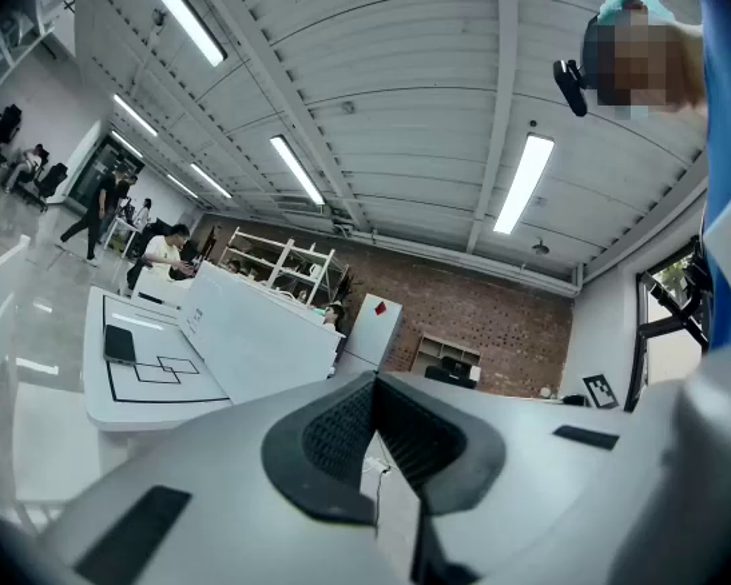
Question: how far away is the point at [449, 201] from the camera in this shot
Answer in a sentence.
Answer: Along the camera's viewing axis, the point at [449, 201] is 227 cm out.

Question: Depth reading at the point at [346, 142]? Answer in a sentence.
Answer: The distance between the camera and the point at [346, 142] comes out to 195 cm.

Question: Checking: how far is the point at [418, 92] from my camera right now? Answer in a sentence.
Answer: In camera coordinates, the point at [418, 92] has a depth of 116 cm.

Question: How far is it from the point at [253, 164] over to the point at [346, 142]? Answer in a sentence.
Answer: The direct distance between the point at [253, 164] and the point at [346, 142] works out to 214 cm.

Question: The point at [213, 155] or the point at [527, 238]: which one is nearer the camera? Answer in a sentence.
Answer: Of the point at [213, 155] and the point at [527, 238], the camera is closer to the point at [527, 238].

